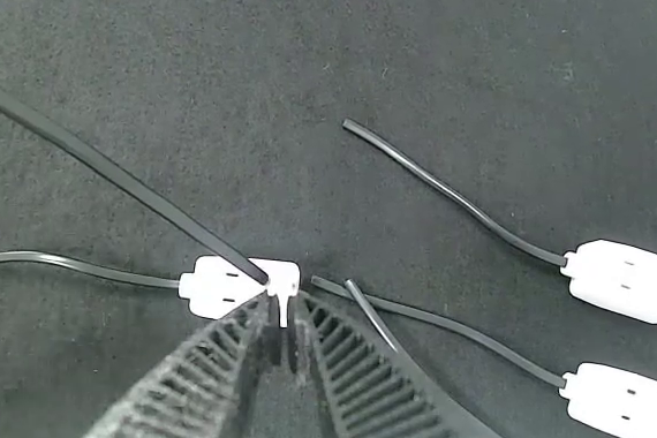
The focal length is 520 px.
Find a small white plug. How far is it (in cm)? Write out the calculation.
Pixel: (625, 405)
Edges: (619, 437), (640, 375)
Size in the image = √((640 − 619)² + (437 − 375)²) = 65 px
Physical size ≈ 2.9 cm
Depth = focal length × physical size / size in the image = 520 × 2.9 / 65 = 23.2 cm
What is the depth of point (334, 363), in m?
0.109
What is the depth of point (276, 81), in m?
0.282
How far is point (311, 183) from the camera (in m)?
0.271
